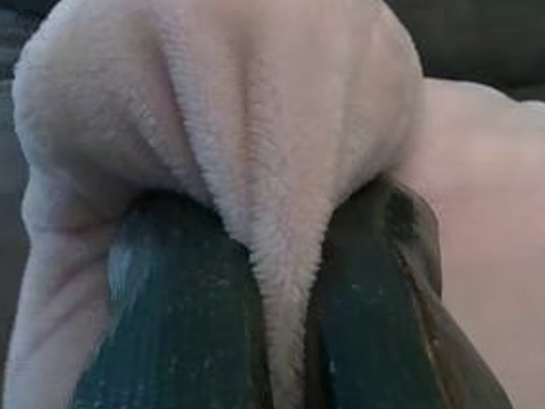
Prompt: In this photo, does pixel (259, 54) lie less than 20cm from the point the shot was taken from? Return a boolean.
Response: true

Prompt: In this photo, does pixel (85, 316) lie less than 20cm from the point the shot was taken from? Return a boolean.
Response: true

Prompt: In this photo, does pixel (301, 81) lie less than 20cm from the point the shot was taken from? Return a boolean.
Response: true

